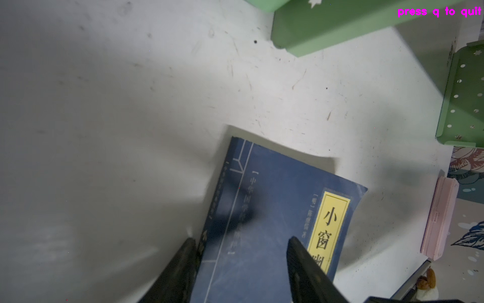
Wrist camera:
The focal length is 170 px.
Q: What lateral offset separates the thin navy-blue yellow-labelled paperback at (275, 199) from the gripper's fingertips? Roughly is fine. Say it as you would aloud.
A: Right by twenty-three millimetres
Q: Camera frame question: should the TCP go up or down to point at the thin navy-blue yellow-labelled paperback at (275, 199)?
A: Up
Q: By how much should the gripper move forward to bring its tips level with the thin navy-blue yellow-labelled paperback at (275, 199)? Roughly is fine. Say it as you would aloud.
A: Twenty-two millimetres
